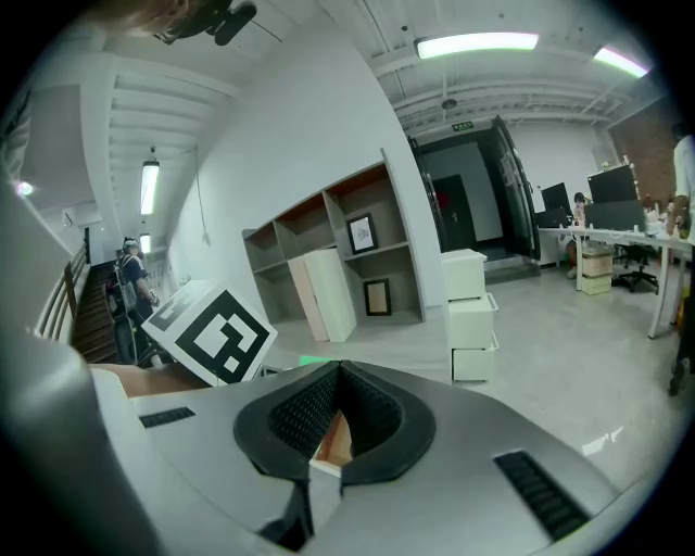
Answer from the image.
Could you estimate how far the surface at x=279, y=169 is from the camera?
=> ~78.4 cm
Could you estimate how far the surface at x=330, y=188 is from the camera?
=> ~57.6 cm
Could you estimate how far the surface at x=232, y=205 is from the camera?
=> ~105.2 cm
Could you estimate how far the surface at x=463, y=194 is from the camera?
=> ~337.0 cm
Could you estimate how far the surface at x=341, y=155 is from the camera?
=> ~62.7 cm
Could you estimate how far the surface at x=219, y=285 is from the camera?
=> ~10.1 cm
